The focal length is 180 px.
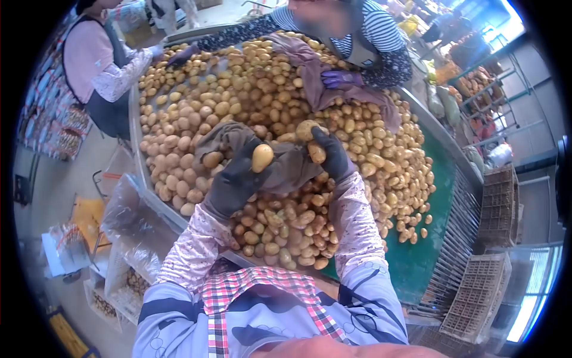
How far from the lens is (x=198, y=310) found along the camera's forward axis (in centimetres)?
19.1

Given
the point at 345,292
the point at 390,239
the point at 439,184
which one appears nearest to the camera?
the point at 345,292

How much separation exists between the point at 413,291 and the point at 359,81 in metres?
0.949

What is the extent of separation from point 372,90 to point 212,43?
650 millimetres

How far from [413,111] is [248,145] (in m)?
0.849

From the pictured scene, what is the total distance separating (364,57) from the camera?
50.7 centimetres

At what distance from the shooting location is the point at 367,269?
29.4cm

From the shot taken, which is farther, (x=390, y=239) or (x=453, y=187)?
(x=453, y=187)

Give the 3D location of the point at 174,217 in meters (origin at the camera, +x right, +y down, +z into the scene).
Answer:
(-0.346, 0.104, 0.453)

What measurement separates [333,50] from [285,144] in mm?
437

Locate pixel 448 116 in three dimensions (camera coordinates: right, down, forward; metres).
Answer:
(2.071, -0.864, 1.630)

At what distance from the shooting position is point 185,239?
285mm

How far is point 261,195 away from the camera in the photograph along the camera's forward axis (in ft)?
1.761

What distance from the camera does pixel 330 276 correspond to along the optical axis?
0.560 m

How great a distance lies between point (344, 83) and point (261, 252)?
65.5 cm

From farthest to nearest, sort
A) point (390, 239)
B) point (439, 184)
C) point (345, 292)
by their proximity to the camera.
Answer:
point (439, 184) > point (390, 239) > point (345, 292)

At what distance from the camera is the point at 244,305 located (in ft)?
0.731

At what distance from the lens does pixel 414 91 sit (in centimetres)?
188.6

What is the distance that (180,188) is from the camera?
0.462m

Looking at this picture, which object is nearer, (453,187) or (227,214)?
(227,214)

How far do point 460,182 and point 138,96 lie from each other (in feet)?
5.787

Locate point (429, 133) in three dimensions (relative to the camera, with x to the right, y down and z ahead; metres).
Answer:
(0.720, -0.257, 0.734)
